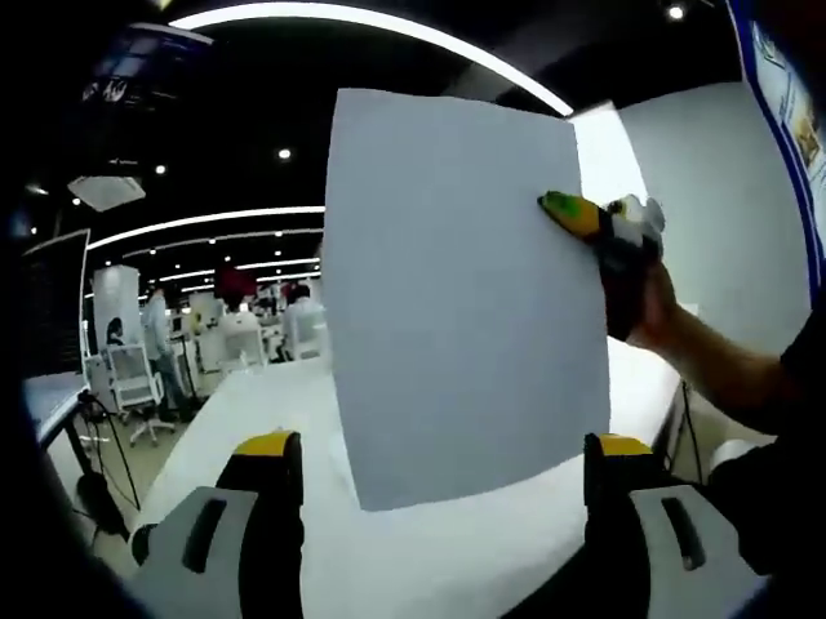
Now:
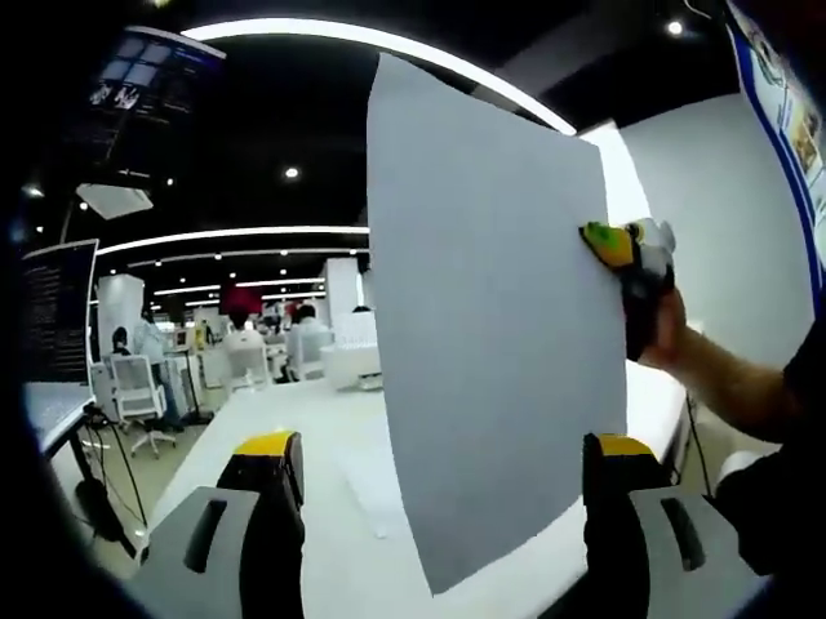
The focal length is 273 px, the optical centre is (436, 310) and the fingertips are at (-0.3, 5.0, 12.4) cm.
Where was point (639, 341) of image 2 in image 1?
[625, 321]
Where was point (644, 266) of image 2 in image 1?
[617, 235]
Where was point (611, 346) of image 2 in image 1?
[588, 323]
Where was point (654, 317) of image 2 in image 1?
[641, 293]
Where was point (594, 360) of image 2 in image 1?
[569, 341]
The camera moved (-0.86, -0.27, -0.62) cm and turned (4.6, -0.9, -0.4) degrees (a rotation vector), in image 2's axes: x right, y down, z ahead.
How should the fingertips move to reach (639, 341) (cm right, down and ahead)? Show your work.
Same point in image 1: (625, 321)
Lens distortion: too large to triangulate
Depth ≈ 21.9 cm
Right of the camera ≈ 20.5 cm
Down from the camera ≈ 3.1 cm
Offset = (right, down, depth) - fingertips = (20.5, 3.1, 21.9) - (-0.3, 5.0, 12.4) = (20.8, -1.9, 9.5) cm
Between the fingers? no
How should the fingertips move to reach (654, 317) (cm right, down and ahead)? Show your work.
Same point in image 1: (641, 293)
Lens distortion: too large to triangulate
Depth ≈ 20.4 cm
Right of the camera ≈ 21.4 cm
Down from the camera ≈ 0.7 cm
Offset = (right, down, depth) - fingertips = (21.4, 0.7, 20.4) - (-0.3, 5.0, 12.4) = (21.7, -4.3, 8.0) cm
Between the fingers? no
